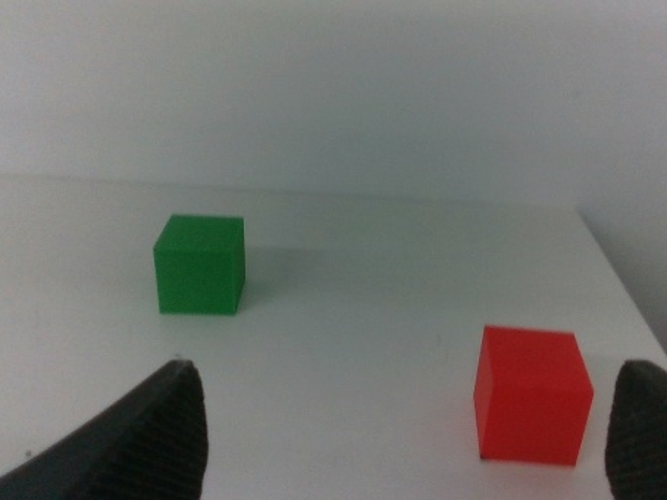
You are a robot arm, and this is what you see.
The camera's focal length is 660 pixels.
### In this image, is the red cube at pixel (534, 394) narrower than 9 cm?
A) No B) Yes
B

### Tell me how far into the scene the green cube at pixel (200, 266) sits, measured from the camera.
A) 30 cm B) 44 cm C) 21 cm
B

